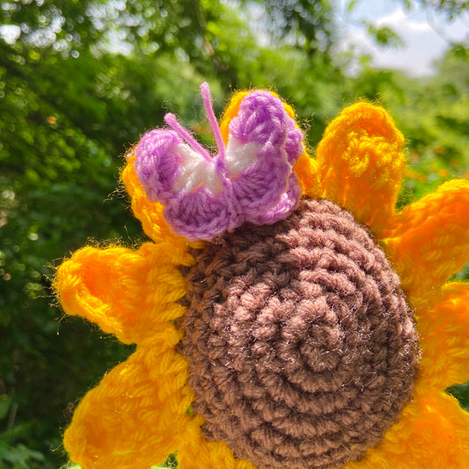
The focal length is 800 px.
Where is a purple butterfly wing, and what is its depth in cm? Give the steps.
Position in the image: (264, 158)
Edge pixels: (260, 91), (266, 222)
Span in pixels = sqrt((266 - 260)^2 + (222 - 91)^2) = 131 px
True span ≈ 3.4 cm
Depth = focal length * true span / span in pixels = 800 * 3.4 / 131 = 20.8 cm
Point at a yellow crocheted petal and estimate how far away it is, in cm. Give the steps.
Position in the image: (125, 287)
Edge pixels: (56, 290), (185, 285)
Span in pixels = sqrt((185 - 56)^2 + (290 - 285)^2) = 129 px
True span ≈ 3.6 cm
Depth = focal length * true span / span in pixels = 800 * 3.6 / 129 = 22.3 cm
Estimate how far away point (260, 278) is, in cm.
20.8
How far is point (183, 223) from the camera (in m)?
0.209
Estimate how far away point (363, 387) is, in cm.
20.7
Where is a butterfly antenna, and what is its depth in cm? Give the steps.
Position in the image: (212, 118)
Edge pixels: (202, 83), (223, 159)
Span in pixels = sqrt((223 - 202)^2 + (159 - 83)^2) = 79 px
True span ≈ 2.1 cm
Depth = focal length * true span / span in pixels = 800 * 2.1 / 79 = 21.3 cm
